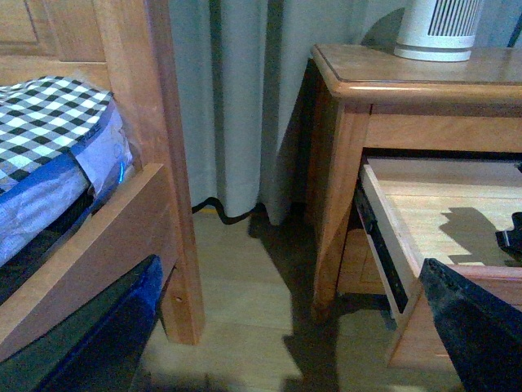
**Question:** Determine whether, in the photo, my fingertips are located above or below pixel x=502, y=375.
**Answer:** above

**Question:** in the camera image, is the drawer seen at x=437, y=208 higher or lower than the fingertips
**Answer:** higher

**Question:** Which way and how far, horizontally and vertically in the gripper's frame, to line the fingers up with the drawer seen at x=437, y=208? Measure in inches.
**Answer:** 8.1in to the right / 5.3in down

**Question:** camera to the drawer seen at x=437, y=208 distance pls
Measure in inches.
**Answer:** 15.4in

